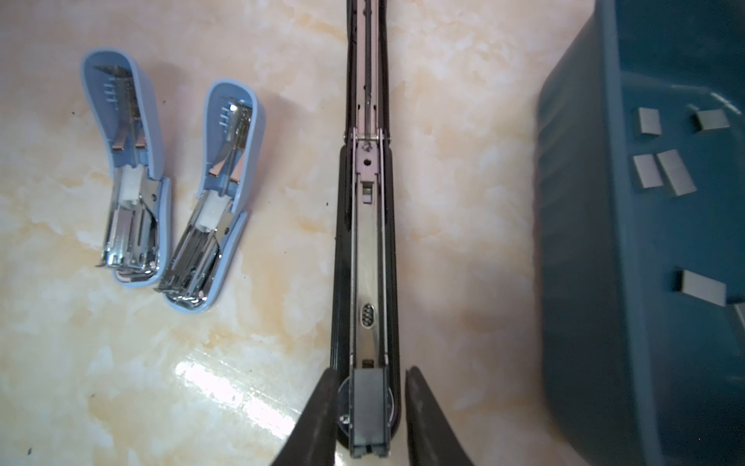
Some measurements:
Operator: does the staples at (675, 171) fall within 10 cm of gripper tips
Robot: no
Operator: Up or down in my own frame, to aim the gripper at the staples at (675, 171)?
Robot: up
